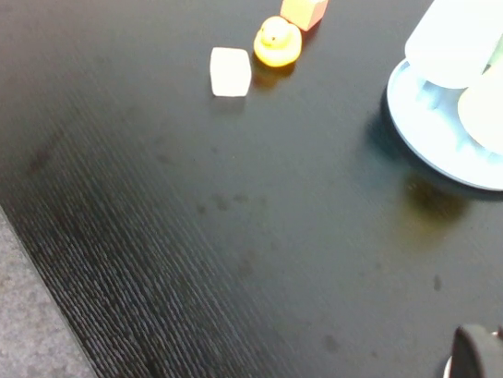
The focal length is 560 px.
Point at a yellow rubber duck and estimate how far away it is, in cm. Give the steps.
Position in the image: (277, 42)
Edge pixels: (266, 64), (290, 23)
Size in the image = √((290 - 266)² + (64 - 23)²) = 48 px
Physical size ≈ 4.9 cm
Depth = focal length × physical size / size in the image = 560 × 4.9 / 48 = 57.2 cm
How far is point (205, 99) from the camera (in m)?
0.550
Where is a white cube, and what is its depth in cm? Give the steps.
Position in the image: (230, 62)
Edge pixels: (231, 48), (231, 96)
Size in the image = 96 - 48 = 48 px
Physical size ≈ 5.1 cm
Depth = focal length × physical size / size in the image = 560 × 5.1 / 48 = 59.5 cm
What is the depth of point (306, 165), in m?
0.530
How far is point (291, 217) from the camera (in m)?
0.496
